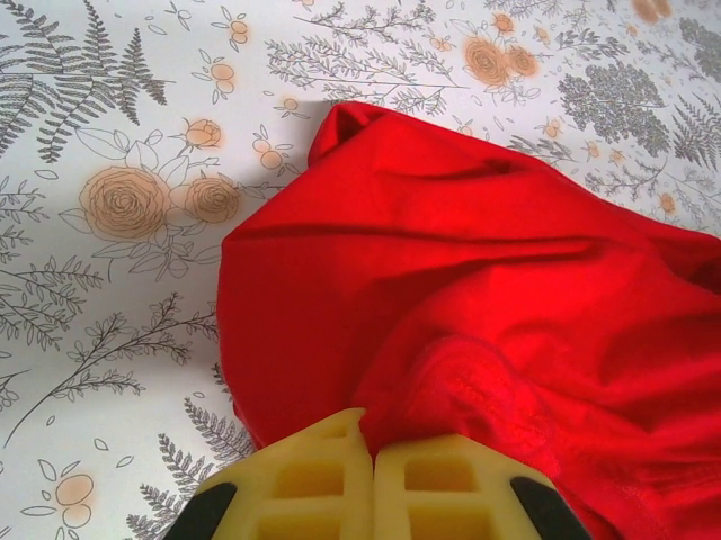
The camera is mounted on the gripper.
how much behind the point at [321, 498] is the point at [115, 288]
(in cm) Answer in JSON.
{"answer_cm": 14.4}

How far into the scene is the point at [310, 78], counting from the camera (cm)? Answer in JSON.
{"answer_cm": 28.1}

The point at [321, 498] from the point at [296, 206], distance (cm)? Answer in JSON.
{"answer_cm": 17.3}

So how far away from us is the point at [153, 404] in this picture (cm)? Answer in JSON.
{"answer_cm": 19.7}

Estimate how far from the lens the point at [321, 441] is. (in cm) Answer in JSON.
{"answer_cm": 7.6}

Under 10 centimetres from the camera, the point at [110, 414]? Answer in JSON.
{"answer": false}

